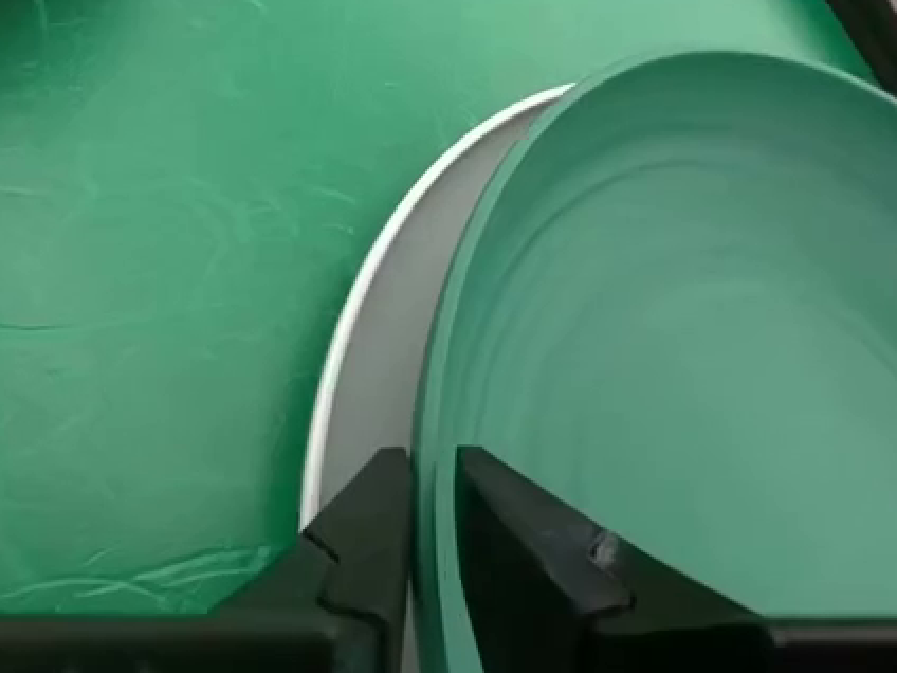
Only counting the approach direction, the pale blue plate near (364, 403) is forward of the fingertip plane by 3.2 cm.
With respect to the fingers, the pale blue plate near (364, 403) is located on the left.
